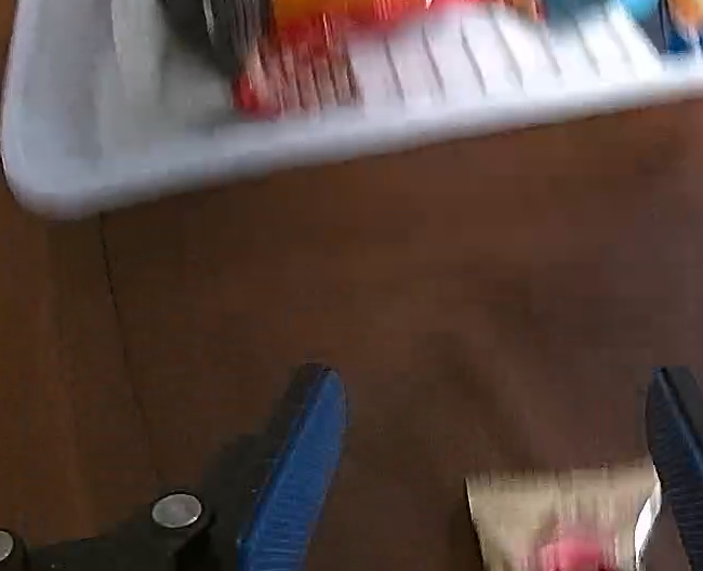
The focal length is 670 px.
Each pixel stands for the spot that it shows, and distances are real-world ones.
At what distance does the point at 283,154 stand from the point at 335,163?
3.0 cm

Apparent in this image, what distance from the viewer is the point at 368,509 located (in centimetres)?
16.6

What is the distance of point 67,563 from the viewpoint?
0.079 meters

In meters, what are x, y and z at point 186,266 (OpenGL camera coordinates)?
(-0.048, 0.005, -0.191)

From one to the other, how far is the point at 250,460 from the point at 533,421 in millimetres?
103

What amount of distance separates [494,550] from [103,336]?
0.389 ft

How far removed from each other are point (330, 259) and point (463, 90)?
2.95 inches

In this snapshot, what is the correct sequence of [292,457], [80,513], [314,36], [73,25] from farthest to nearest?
1. [73,25]
2. [314,36]
3. [80,513]
4. [292,457]

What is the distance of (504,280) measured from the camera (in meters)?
0.190

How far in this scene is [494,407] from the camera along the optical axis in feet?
0.576

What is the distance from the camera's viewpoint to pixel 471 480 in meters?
0.167

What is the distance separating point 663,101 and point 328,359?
0.150m

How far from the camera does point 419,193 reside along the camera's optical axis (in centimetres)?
20.0

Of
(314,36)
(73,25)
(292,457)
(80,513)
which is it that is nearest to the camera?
(292,457)

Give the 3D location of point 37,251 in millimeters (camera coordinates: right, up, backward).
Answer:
(-98, 8, -192)

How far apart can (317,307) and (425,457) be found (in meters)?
0.050

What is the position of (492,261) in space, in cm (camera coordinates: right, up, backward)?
(4.1, 0.7, -19.2)

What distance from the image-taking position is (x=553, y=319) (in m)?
0.185

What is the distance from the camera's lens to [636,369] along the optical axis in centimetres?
17.9

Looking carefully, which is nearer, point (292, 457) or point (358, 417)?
point (292, 457)

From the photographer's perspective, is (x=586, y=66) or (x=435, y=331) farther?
(x=586, y=66)

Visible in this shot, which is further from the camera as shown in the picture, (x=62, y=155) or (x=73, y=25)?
(x=73, y=25)

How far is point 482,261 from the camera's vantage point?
19.2 centimetres
